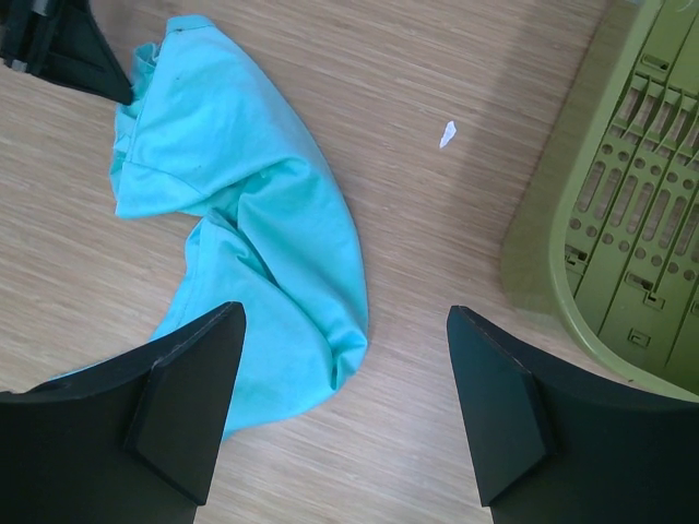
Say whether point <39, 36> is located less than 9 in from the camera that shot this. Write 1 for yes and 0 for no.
0
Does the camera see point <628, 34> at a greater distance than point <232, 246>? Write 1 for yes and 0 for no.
0
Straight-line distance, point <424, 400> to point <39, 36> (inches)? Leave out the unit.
17.0
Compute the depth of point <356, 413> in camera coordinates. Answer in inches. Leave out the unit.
15.8
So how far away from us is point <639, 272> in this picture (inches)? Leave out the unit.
15.0
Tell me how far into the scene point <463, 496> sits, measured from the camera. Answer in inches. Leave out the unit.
15.5
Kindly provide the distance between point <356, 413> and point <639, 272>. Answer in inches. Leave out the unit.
11.3
